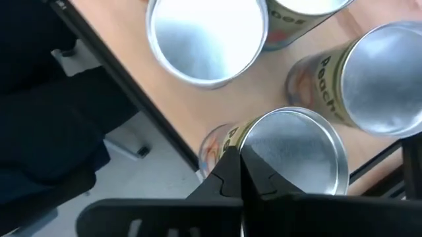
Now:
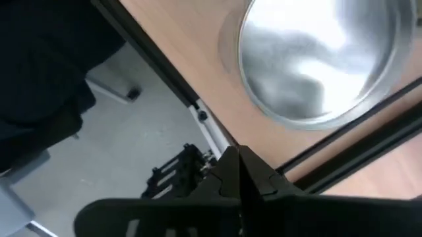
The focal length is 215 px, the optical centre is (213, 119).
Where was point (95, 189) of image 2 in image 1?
out of view
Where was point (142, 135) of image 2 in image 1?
[149, 192]
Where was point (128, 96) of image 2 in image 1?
[139, 153]
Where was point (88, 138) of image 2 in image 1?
[96, 195]
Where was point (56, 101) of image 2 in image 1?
[75, 159]
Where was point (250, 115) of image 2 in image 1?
hidden
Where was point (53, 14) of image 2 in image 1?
[85, 87]
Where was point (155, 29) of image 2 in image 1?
[172, 112]
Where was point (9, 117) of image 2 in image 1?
[32, 175]
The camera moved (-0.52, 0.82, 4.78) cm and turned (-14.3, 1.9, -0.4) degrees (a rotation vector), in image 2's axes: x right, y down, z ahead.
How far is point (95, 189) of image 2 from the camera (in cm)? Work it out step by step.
Same point in image 1: out of view, so can't triangulate
Depth: about 109.2 cm
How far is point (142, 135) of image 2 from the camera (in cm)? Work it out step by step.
Same point in image 1: (149, 192)
Lens distortion: small
Without the rotation = (149, 192) rotated by (14.3, -1.9, 0.4) degrees = (144, 136)
Shift in x = 144 - 142 = 2 px, too small to triangulate
Depth: about 100.6 cm
